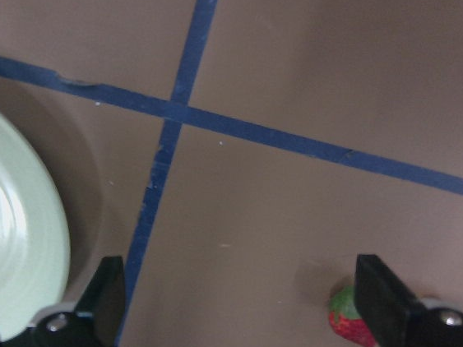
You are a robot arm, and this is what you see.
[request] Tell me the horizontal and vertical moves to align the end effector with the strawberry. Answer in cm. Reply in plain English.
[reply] 6.9 cm to the right and 6.5 cm down in the gripper's own frame.
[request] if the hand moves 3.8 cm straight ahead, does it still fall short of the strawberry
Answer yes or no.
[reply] yes
